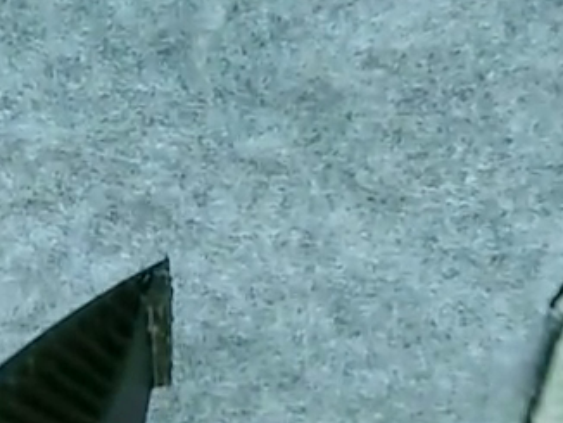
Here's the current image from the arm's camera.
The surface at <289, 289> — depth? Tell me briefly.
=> Roughly 16.9 centimetres from the viewpoint.
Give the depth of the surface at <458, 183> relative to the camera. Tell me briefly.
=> 16.0 centimetres.
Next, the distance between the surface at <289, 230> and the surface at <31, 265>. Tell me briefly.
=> About 5.5 centimetres apart.
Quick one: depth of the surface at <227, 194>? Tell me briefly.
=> 15.8 centimetres, roughly.
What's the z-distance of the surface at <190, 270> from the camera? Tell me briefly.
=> 16.5 centimetres.
